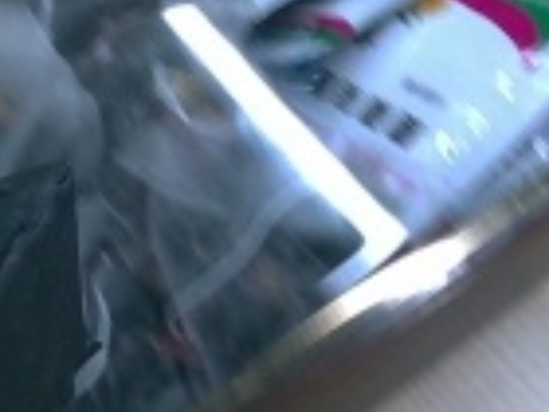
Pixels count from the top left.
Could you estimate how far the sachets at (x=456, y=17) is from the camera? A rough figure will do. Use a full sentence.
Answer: The sachets at (x=456, y=17) appears at a camera distance of 19 cm.
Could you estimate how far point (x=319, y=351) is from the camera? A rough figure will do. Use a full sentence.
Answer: Point (x=319, y=351) appears at a camera distance of 14 cm.
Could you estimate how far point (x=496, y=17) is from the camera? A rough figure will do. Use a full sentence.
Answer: Point (x=496, y=17) appears at a camera distance of 19 cm.
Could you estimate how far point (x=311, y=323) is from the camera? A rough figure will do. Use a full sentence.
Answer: Point (x=311, y=323) appears at a camera distance of 14 cm.
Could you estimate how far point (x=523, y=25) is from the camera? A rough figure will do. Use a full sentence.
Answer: Point (x=523, y=25) appears at a camera distance of 18 cm.
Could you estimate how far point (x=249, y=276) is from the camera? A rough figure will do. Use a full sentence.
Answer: Point (x=249, y=276) appears at a camera distance of 15 cm.
